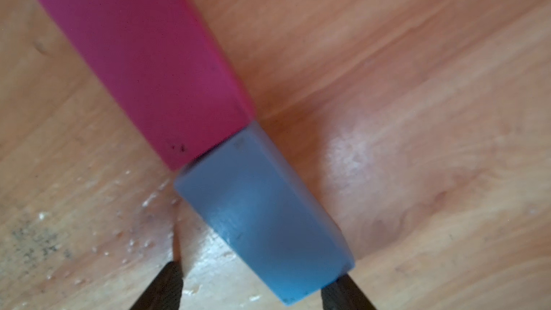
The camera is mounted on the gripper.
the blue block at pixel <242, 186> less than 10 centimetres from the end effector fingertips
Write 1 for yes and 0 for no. 1
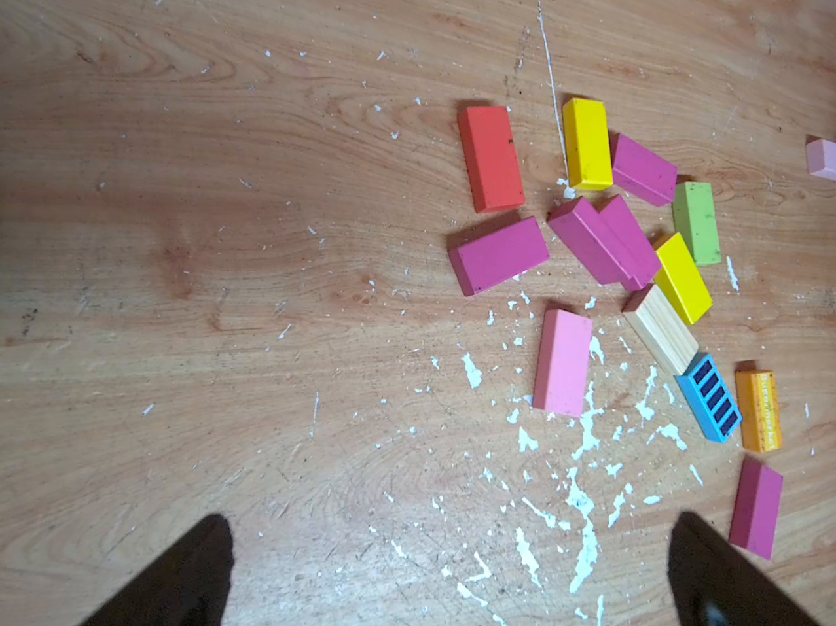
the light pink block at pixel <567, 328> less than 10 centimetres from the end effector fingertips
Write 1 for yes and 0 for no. 0
